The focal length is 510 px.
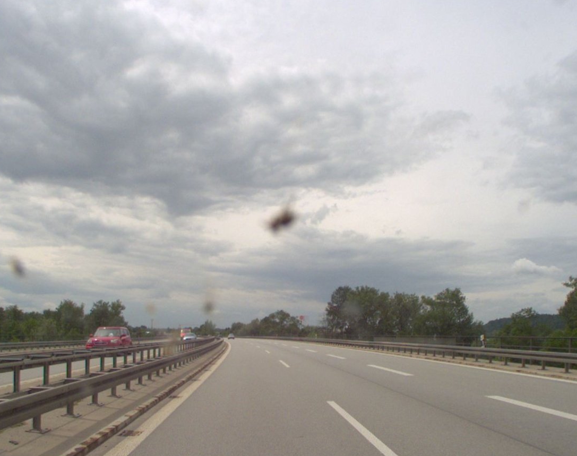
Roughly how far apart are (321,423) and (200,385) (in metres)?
7.27

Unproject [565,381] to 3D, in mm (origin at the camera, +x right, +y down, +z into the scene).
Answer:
(7516, 4167, 14154)

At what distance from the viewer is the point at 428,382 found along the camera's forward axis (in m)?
14.5

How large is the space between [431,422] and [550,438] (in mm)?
1747

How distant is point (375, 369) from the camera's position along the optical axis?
20096 millimetres

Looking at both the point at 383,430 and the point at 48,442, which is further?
the point at 383,430

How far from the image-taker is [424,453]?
600 centimetres

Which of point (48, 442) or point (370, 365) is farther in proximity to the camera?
point (370, 365)

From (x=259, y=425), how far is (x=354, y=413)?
6.48ft

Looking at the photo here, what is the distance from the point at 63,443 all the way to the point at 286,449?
2.89 metres

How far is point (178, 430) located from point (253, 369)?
1371 centimetres

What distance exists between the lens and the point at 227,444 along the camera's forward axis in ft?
21.5

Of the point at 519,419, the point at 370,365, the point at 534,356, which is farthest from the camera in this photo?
the point at 370,365

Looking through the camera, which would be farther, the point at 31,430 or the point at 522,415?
the point at 522,415

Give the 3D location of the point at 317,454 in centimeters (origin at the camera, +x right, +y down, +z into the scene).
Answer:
(35, 269, 592)

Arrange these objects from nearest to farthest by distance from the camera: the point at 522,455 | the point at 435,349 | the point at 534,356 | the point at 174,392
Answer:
the point at 522,455, the point at 174,392, the point at 534,356, the point at 435,349

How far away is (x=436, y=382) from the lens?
566 inches

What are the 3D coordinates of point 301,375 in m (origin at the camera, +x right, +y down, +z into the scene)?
(0.41, 5.17, 17.87)

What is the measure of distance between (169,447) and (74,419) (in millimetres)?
2088

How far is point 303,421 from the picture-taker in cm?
828

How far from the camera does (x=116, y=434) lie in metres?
7.17

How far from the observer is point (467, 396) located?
11348 mm

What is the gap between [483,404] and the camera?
32.7 feet
